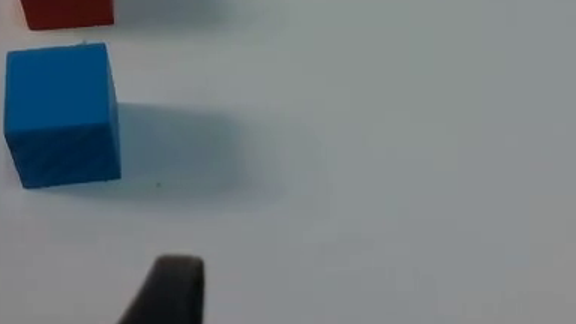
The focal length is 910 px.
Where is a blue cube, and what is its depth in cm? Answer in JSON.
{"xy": [59, 89], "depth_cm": 42.8}
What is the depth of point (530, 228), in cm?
43.9
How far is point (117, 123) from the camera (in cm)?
47.6
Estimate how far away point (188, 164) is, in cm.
46.3
